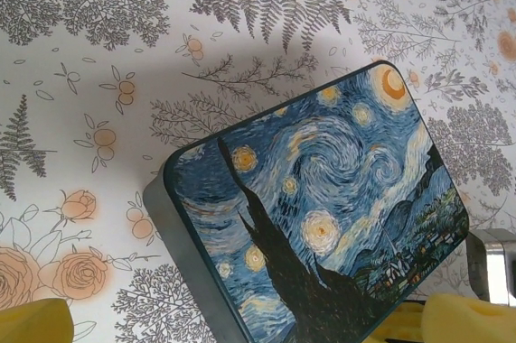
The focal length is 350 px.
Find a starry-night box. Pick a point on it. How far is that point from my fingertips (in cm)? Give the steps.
Where the fingertips would meet: at (246, 312), depth ≈ 9.4 cm
Starry-night box: at (327, 201), depth ≈ 18.6 cm
Ahead = object depth - fingertip depth = 18.6 - 9.4 = 9.2 cm
Right of the fingertips ≈ 4.4 cm
Down from the fingertips ≈ -2.5 cm
Total distance = √(ahead² + right² + down²) = √(9.2² + 4.4² + (-2.5)²) = 10.5 cm
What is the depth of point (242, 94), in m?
0.26
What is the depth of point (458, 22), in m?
0.40
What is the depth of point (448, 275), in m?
0.32
